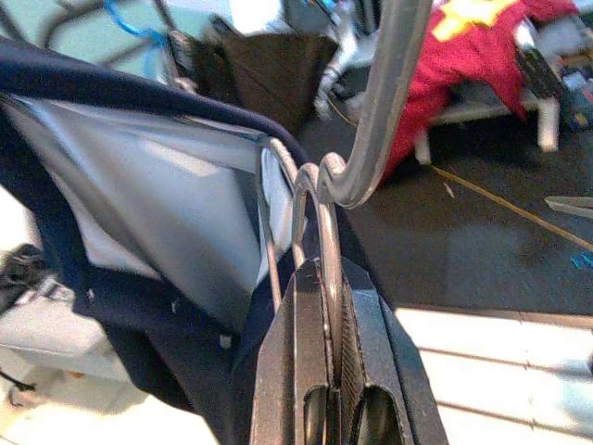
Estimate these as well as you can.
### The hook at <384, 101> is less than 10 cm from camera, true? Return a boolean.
true

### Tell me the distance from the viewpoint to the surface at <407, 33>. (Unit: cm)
5.5 cm

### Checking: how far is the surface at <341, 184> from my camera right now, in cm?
7.7 cm

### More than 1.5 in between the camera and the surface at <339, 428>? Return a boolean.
true

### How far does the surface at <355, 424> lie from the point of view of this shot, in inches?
2.6 in

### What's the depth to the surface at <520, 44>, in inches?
43.1 in

